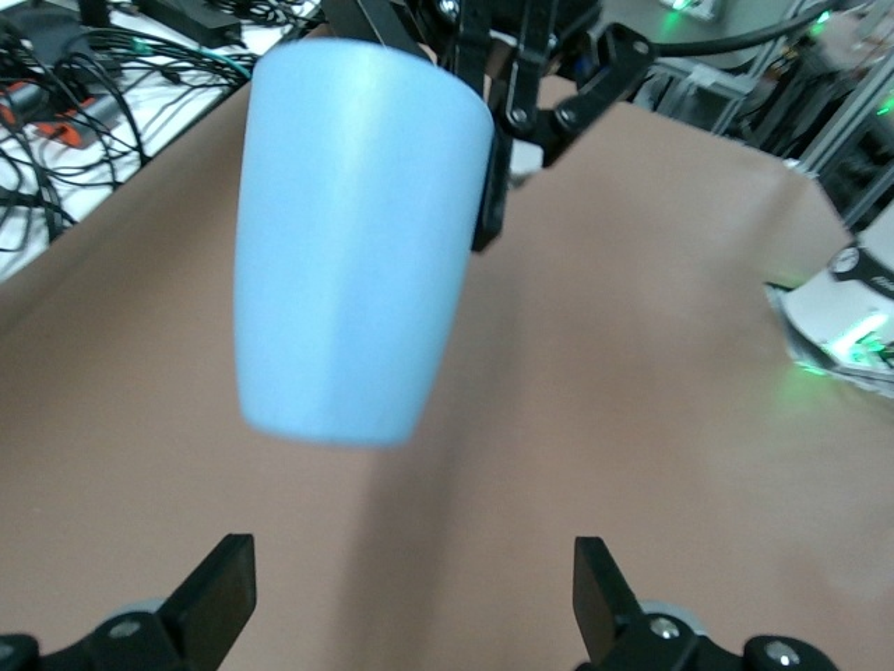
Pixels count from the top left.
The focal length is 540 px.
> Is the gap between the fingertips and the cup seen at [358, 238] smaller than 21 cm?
yes
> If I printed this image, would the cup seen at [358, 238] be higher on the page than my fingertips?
yes
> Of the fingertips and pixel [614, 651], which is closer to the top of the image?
the fingertips
